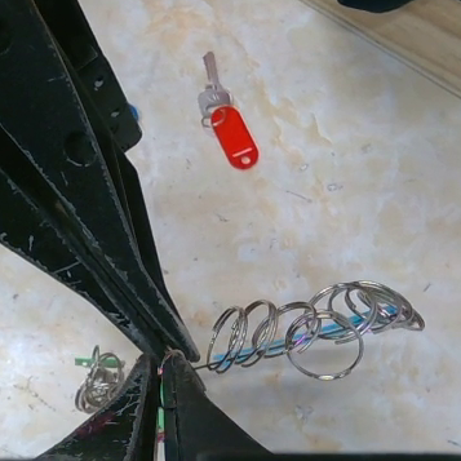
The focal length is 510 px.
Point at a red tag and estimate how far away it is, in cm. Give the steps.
Pixel: (231, 131)
Edge pixels: (219, 107), (249, 167)
Size in pixels = √((249 - 219)² + (167 - 107)²) = 67 px
True size ≈ 4.9 cm
Distance = focal length × true size / size in pixels = 510 × 4.9 / 67 = 37.3 cm
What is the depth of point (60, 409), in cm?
32.5
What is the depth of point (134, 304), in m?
0.153
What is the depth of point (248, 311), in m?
0.333
